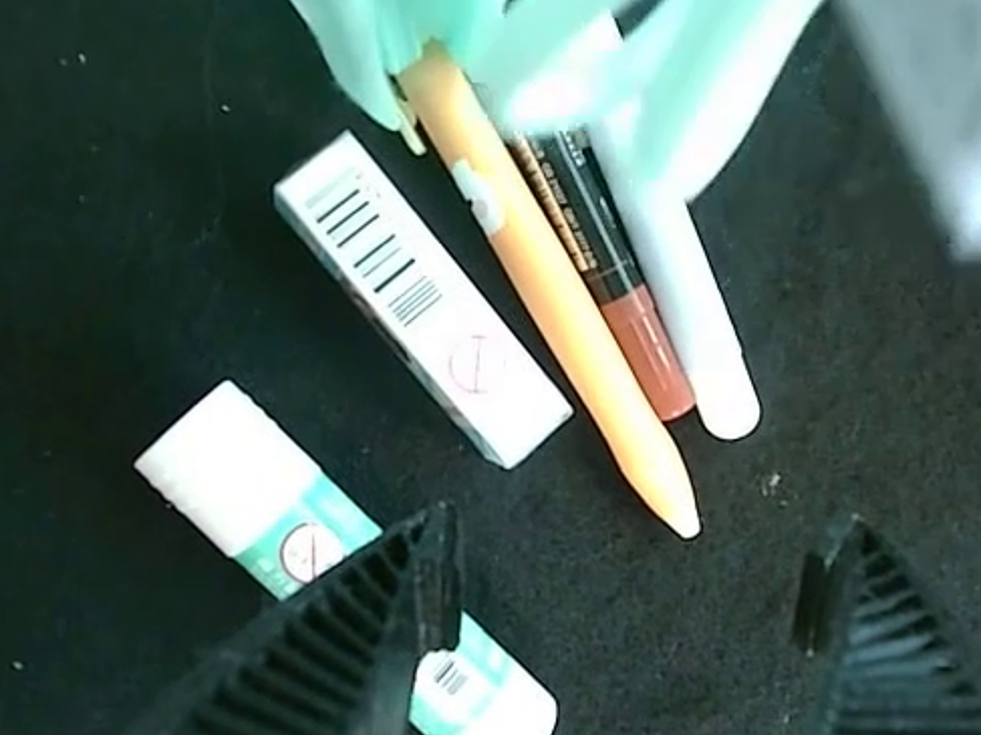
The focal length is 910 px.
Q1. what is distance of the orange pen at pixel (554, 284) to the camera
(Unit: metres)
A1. Depth: 0.171 metres.

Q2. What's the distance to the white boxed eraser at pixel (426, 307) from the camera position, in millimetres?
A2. Roughly 161 millimetres from the viewpoint.

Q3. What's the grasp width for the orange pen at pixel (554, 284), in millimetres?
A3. Close to 11 millimetres.

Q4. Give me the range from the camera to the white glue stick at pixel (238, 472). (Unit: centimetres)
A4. Depth: 15.6 centimetres.

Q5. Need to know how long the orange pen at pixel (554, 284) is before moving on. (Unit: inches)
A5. I'd guess 4.2 inches.

